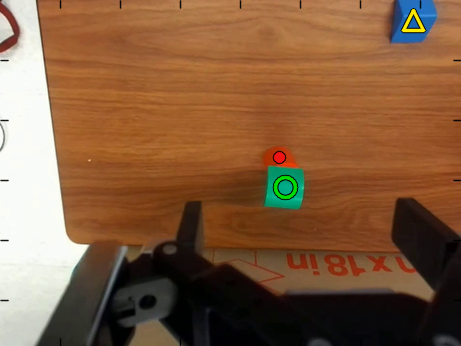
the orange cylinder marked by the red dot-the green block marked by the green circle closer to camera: green block
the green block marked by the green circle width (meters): 0.029
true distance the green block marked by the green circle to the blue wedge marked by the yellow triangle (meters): 0.182
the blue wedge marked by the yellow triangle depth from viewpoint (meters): 0.300
